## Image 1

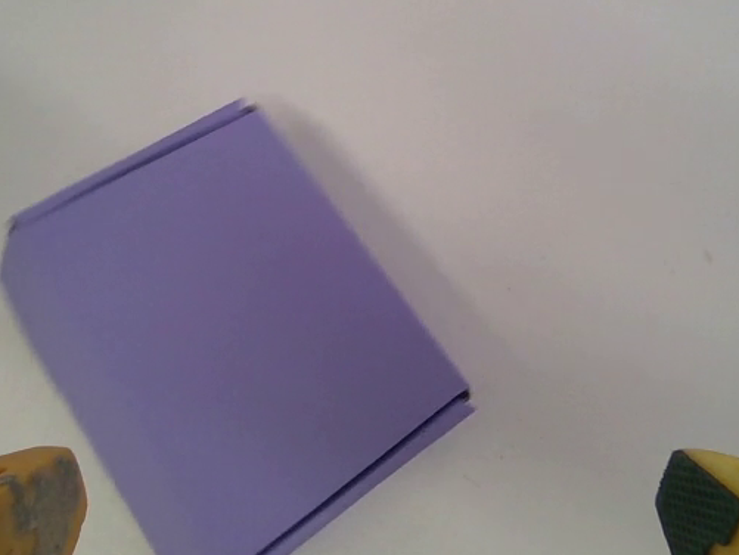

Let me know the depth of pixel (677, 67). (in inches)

12.7 in.

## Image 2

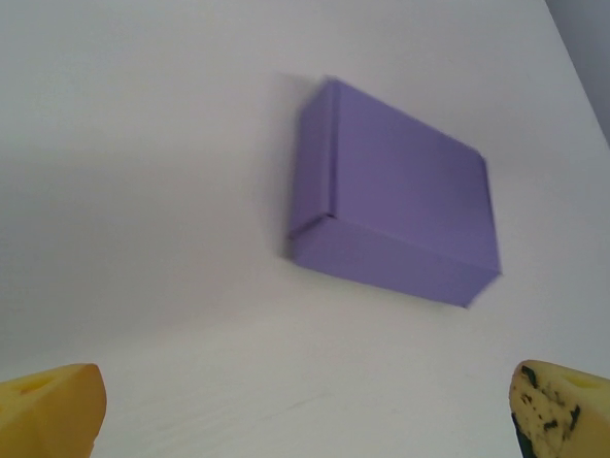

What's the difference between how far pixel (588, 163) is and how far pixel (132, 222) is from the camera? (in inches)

12.3 in farther.

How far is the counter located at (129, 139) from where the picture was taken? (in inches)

The depth is 8.6 in.

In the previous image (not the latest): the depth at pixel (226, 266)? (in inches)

8.2 in from the camera.

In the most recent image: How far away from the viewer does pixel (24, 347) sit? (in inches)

I'd estimate 6.6 in.

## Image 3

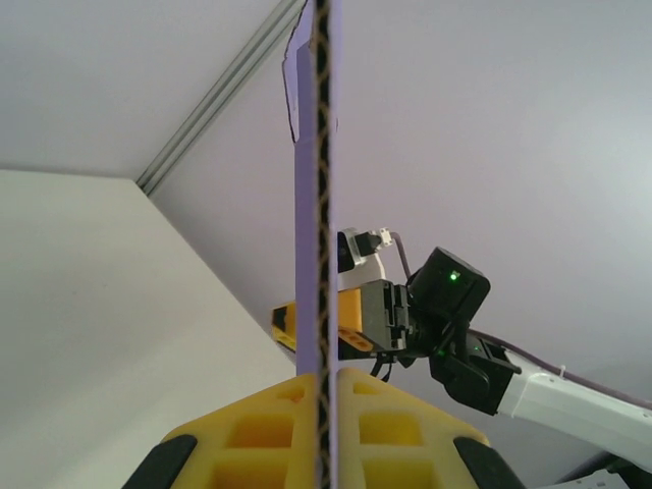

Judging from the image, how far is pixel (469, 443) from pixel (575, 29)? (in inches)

Best guess: 31.1 in.

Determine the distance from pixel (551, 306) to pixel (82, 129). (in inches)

It comes to 33.5 in.

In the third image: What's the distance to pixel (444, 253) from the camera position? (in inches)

I'd estimate 15.1 in.

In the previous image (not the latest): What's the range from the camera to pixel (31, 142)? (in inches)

7.6 in or so.

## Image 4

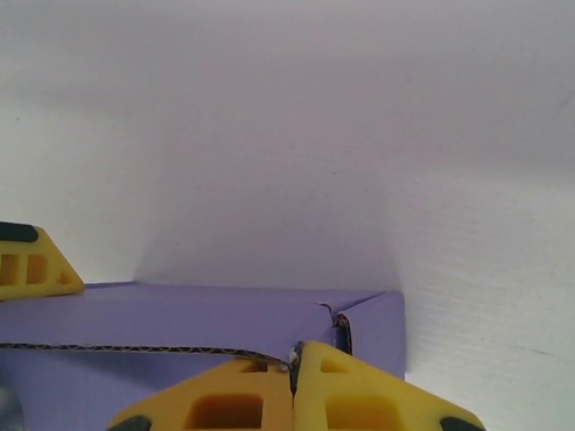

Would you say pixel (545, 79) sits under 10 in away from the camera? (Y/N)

Y

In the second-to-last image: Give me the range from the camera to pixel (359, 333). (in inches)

I'd say 12.6 in.

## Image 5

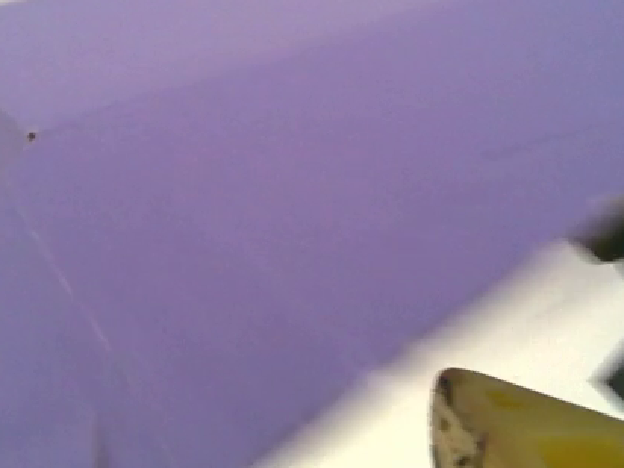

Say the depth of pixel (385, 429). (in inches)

Close to 9.0 in.

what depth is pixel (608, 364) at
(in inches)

Approximately 11.7 in.

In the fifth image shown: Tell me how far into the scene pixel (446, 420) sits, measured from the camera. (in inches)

3.6 in or so.

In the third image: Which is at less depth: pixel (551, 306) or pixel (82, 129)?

Pixel (82, 129) is the nearer one.

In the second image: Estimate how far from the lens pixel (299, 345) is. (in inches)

It's roughly 9.2 in from the lens.

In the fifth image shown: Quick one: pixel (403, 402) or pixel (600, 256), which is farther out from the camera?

Pixel (403, 402) is more distant.

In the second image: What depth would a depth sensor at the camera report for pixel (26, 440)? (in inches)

It's 2.8 in away.

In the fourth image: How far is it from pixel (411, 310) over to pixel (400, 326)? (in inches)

approx 0.5 in

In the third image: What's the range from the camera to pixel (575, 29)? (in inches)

It's 25.1 in away.

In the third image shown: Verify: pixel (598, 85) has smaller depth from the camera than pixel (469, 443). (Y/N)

N

